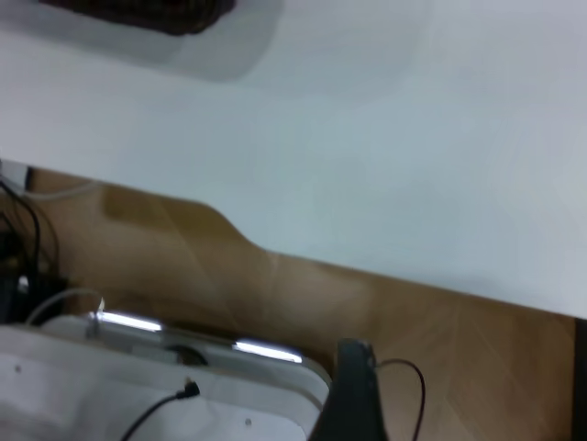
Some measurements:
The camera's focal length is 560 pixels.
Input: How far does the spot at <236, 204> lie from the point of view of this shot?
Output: 42.2 cm
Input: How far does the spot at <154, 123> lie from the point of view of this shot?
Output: 42.9 cm
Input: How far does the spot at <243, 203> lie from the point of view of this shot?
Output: 42.1 cm
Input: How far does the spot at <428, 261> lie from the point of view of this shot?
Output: 40.8 cm
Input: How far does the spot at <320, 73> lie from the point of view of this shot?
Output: 41.6 cm
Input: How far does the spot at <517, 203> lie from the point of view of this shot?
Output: 40.0 cm
